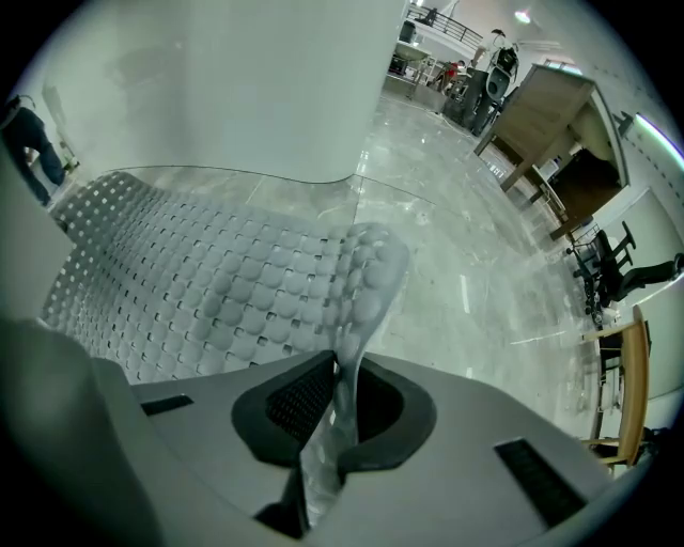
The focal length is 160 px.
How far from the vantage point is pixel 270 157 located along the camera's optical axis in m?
0.224

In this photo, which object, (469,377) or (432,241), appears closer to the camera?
(469,377)

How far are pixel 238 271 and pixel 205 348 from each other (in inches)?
3.67

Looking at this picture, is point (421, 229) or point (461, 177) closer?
point (421, 229)

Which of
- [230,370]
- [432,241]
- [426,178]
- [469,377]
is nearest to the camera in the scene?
[230,370]

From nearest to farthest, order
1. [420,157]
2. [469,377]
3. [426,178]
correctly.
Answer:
1. [469,377]
2. [426,178]
3. [420,157]

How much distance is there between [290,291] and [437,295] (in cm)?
20.1

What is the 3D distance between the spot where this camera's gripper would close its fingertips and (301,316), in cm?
6.7

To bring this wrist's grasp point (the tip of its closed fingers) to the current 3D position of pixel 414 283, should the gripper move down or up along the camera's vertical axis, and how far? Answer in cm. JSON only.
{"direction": "up", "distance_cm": 3.5}

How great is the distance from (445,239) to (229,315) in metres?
0.351

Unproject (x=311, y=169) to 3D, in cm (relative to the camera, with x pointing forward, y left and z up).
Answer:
(23.9, 4.7, 16.7)

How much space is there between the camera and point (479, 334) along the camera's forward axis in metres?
0.197

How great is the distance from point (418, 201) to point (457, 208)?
12.9 cm

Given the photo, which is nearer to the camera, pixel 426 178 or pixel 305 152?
pixel 305 152

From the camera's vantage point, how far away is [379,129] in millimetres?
468

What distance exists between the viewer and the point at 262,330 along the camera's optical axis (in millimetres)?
151

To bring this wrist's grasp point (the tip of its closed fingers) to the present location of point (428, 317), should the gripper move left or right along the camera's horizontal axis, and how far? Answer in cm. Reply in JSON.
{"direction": "right", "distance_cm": 12.4}

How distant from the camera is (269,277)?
0.176 m

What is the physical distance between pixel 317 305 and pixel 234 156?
29.9 cm

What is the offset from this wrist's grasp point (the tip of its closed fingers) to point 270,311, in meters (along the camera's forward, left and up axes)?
(0.055, 0.066, 0.009)

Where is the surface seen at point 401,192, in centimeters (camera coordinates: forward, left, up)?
(29.9, -12.6, 15.9)

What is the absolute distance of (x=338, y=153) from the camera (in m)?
0.223

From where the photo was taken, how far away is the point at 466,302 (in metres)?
0.216

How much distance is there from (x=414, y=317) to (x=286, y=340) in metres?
0.153

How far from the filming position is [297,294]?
17.5cm

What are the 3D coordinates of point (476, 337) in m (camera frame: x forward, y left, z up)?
(0.194, -0.210, -0.103)

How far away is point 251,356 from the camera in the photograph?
13.8 cm
